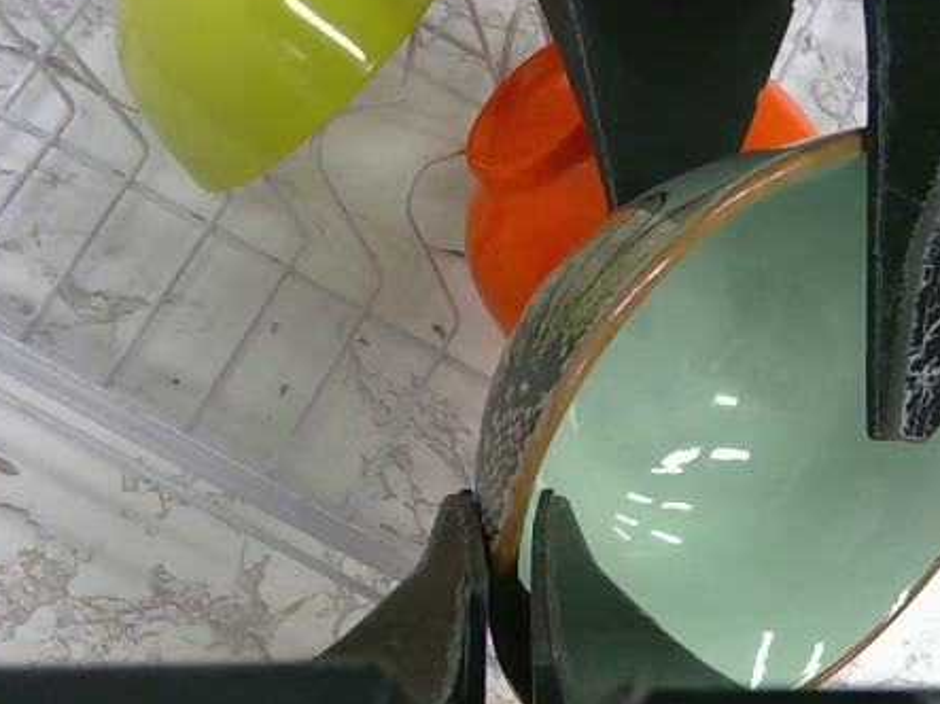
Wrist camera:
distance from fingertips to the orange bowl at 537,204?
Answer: Around 0.097 m
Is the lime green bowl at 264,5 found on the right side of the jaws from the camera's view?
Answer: No
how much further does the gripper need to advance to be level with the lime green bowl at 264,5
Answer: Around 0.132 m
